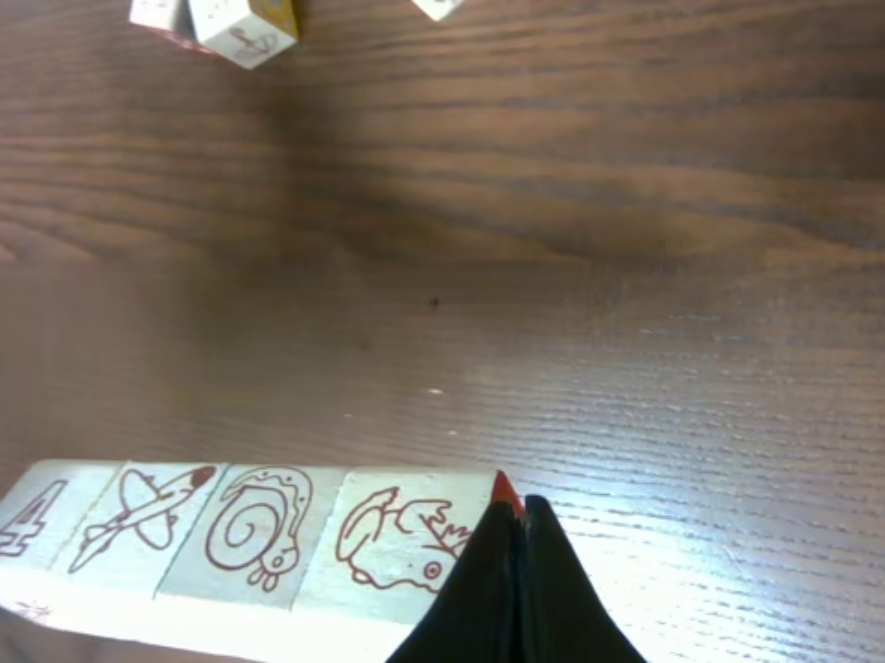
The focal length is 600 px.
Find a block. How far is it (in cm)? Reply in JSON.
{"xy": [246, 30], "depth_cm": 24.8}
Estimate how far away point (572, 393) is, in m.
0.215
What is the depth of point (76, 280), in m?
0.329
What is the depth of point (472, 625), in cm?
5.9
